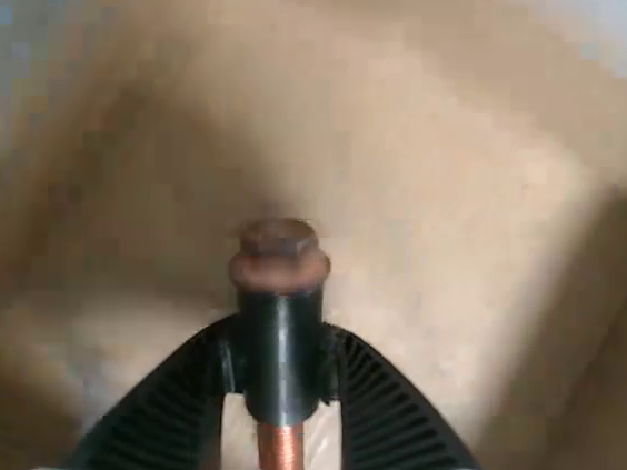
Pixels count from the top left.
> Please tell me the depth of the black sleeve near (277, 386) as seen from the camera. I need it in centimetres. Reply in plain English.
Depth: 11.2 centimetres.
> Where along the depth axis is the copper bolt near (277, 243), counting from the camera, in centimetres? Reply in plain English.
10.6 centimetres.
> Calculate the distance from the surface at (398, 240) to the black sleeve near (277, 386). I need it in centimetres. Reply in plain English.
roughly 5.7 centimetres
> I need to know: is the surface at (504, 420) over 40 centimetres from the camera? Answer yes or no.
no
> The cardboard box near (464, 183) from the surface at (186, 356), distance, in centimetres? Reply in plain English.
About 9.3 centimetres.
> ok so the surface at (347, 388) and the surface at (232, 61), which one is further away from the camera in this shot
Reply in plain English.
It would be the surface at (232, 61).
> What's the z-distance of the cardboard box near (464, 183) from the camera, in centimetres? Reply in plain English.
Maybe 14.9 centimetres.
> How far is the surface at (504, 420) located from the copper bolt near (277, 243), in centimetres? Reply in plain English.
9.3 centimetres or so.
